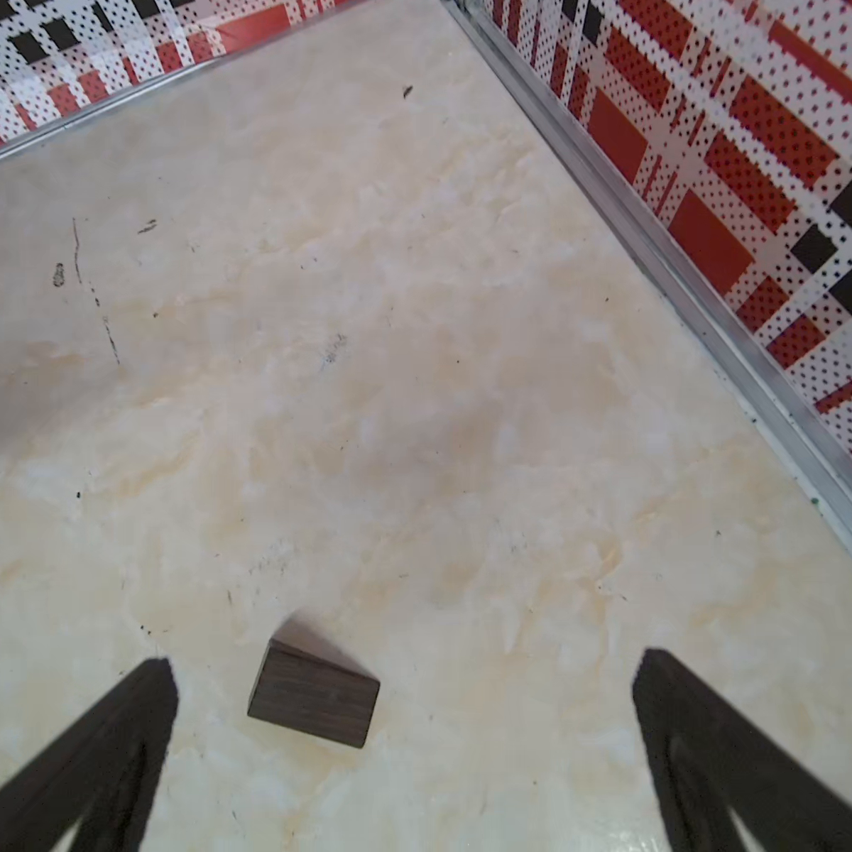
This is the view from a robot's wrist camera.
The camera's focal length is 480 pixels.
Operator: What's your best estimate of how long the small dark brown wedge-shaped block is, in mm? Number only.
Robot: 60
